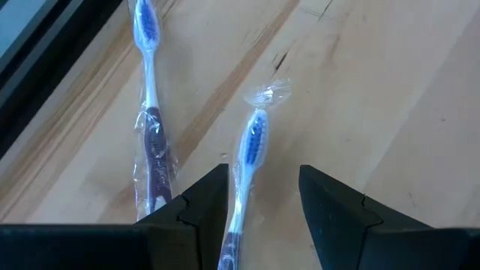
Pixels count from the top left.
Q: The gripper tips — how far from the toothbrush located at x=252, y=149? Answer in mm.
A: 16 millimeters.
